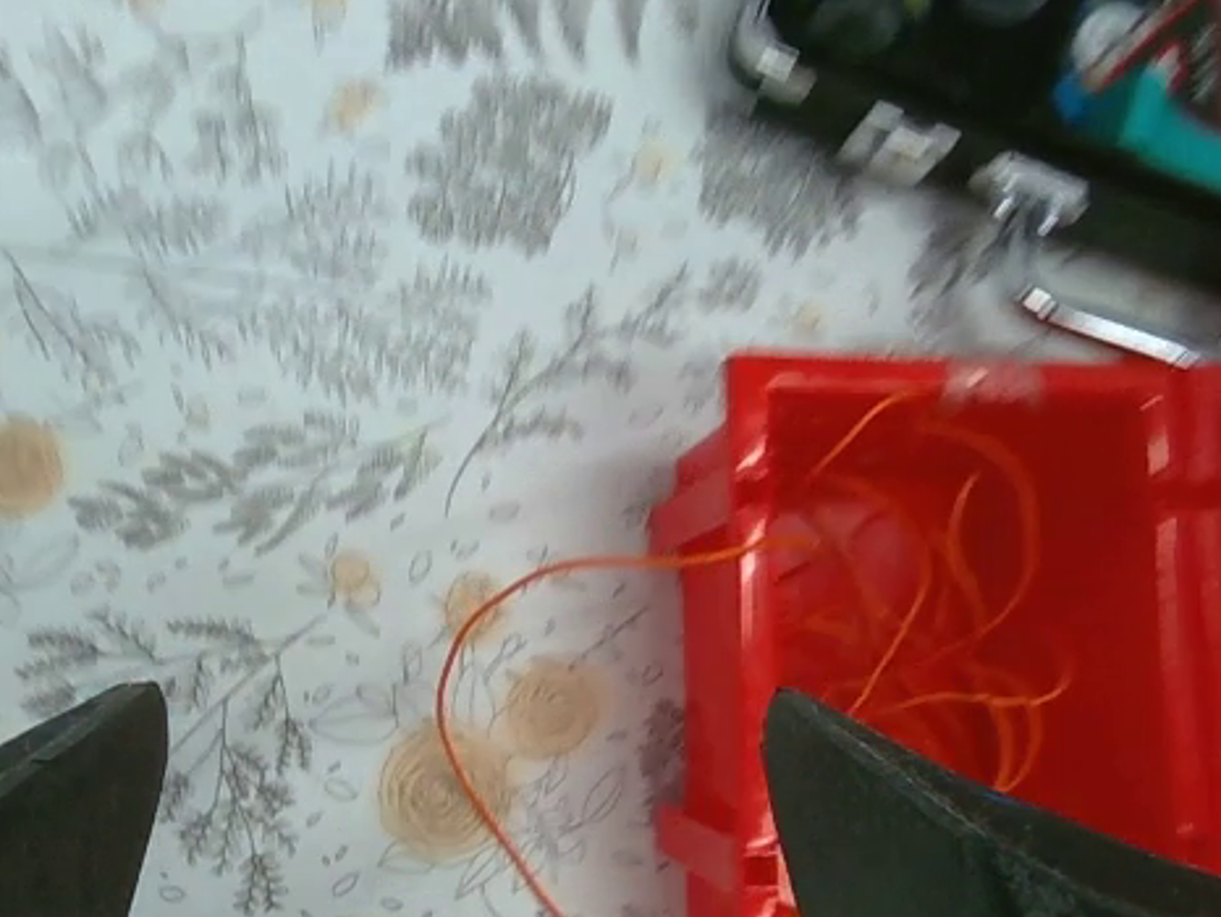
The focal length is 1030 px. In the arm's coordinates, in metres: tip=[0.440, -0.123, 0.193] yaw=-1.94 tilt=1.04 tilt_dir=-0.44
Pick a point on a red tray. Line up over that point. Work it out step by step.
Red tray: pixel (1185, 483)
Where the gripper would land: (408, 737)
Gap right in the image ≈ 0.190 m
Gap up in the image ≈ 0.063 m
Image right, in the arm's axes = (cos(yaw), sin(yaw)) = (cos(-1.94), sin(-1.94)) = (-0.361, -0.933)
Image up, in the arm's axes = (-sin(yaw), cos(yaw)) = (0.933, -0.361)
Move = gap right × image right + gap up × image up = 0.190 × (-0.361, -0.933) + 0.063 × (0.933, -0.361) = (-0.010, -0.200) m
Target = tip + move = (0.440, -0.123) + (-0.010, -0.200) = (0.430, -0.323) m
Distance to move = √((-0.010)² + (-0.200)²) = 0.200 m
Lined up before moving (within 0.02 m)? 0.200 ≥ 0.02, so no
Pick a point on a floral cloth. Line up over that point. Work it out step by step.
Floral cloth: pixel (171, 318)
Where the gripper would land: (408, 737)
Gap right in the image ≈ -0.074 m
Gap up in the image ≈ 0.126 m
Image right, in the arm's axes = (cos(yaw), sin(yaw)) = (cos(-1.94), sin(-1.94)) = (-0.361, -0.933)
Image up, in the arm's axes = (-sin(yaw), cos(yaw)) = (0.933, -0.361)
Move = gap right × image right + gap up × image up = -0.074 × (-0.361, -0.933) + 0.126 × (0.933, -0.361) = (0.144, 0.024) m
Target = tip + move = (0.440, -0.123) + (0.144, 0.024) = (0.584, -0.099) m
Distance to move = √(0.144² + 0.024²) = 0.146 m
Lined up before moving (within 0.02 m)? 0.146 ≥ 0.02, so no
